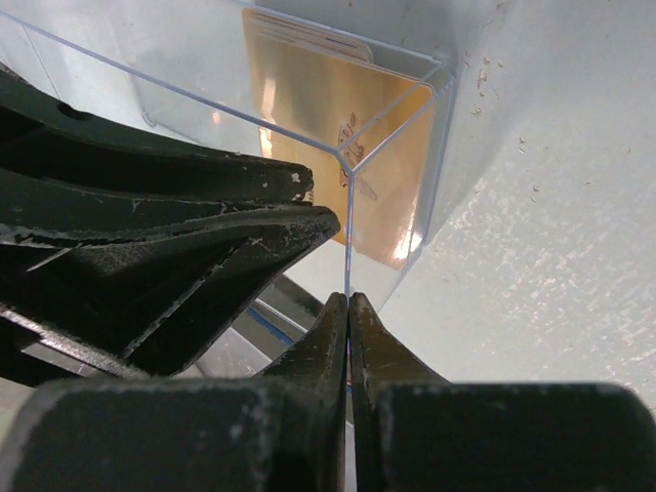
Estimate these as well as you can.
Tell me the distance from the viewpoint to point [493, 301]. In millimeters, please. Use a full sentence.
Point [493, 301] is at a depth of 193 millimeters.
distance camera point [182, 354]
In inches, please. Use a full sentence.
Point [182, 354] has a depth from the camera of 5.8 inches.
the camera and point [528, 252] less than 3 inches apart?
no
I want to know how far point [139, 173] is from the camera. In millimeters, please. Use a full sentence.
From the viewpoint of this photo, point [139, 173] is 136 millimeters away.
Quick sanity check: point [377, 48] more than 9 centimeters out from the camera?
yes
